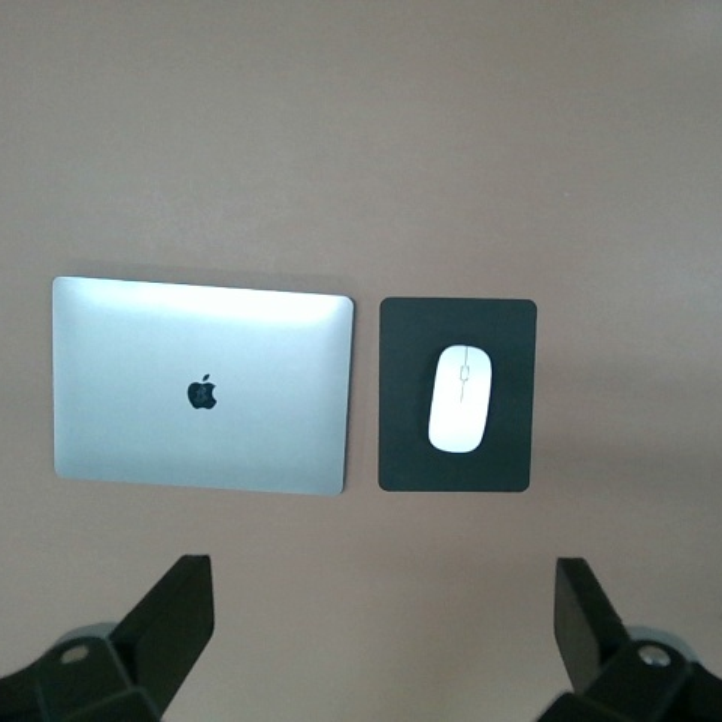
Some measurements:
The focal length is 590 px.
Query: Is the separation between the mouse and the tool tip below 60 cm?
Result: yep
